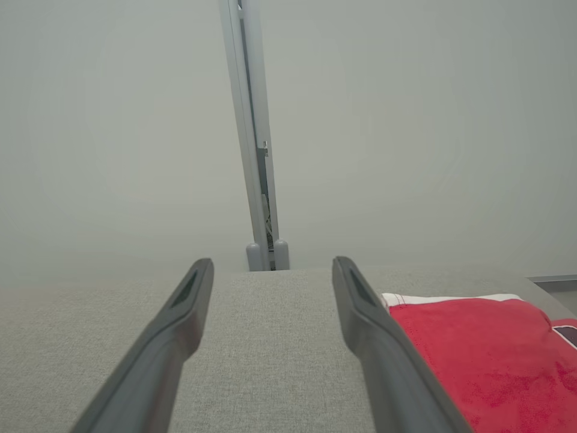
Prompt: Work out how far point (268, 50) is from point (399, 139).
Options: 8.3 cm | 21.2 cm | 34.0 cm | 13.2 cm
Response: 34.0 cm

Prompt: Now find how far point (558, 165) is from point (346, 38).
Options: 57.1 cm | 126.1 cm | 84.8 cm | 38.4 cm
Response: 57.1 cm

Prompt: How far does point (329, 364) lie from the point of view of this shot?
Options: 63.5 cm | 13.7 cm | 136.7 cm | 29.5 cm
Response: 29.5 cm

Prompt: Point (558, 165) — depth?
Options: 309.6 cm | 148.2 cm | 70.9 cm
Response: 70.9 cm

